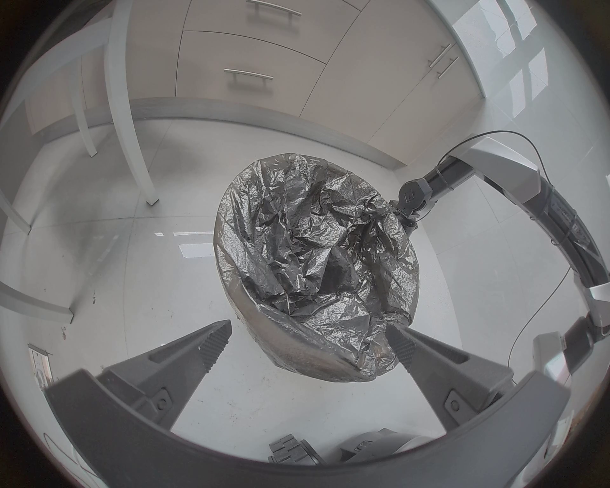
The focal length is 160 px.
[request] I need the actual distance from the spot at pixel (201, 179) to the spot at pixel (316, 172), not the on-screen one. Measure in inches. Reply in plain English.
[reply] From the spot at pixel (201, 179) to the spot at pixel (316, 172) it is 14.2 inches.
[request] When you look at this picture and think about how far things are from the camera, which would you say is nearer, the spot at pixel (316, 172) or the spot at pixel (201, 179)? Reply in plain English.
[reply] In this photo, of the spot at pixel (316, 172) and the spot at pixel (201, 179), the one closer to the camera is the spot at pixel (316, 172).
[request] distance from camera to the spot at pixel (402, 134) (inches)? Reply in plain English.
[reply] The spot at pixel (402, 134) lies at roughly 26.9 inches from the camera.
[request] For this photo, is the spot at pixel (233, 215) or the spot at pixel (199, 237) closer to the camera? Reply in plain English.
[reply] Between the spot at pixel (233, 215) and the spot at pixel (199, 237), the one closer to the camera is the spot at pixel (233, 215).
